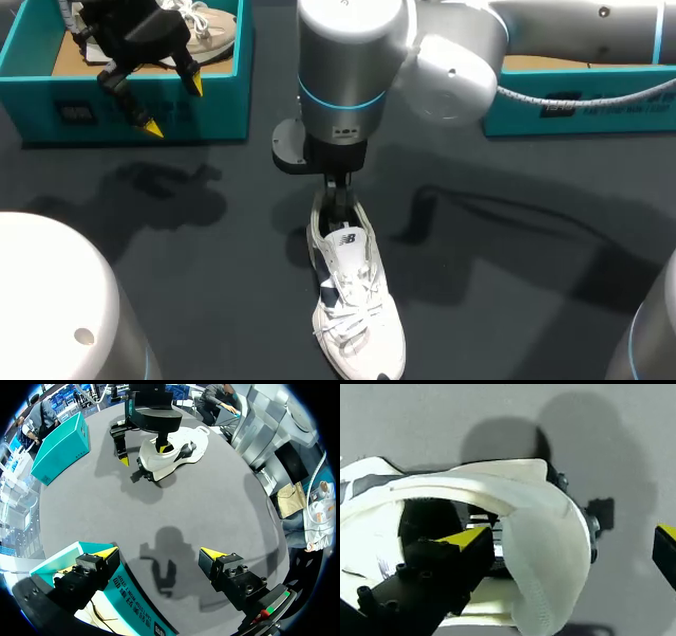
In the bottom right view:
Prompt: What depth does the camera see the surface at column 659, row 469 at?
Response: 16.1 centimeters

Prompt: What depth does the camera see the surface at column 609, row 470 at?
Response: 16.7 centimeters

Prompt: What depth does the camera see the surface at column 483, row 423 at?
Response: 17.2 centimeters

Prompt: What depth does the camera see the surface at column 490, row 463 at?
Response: 17.0 centimeters

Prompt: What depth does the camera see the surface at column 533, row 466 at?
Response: 16.8 centimeters

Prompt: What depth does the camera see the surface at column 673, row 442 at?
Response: 15.3 centimeters

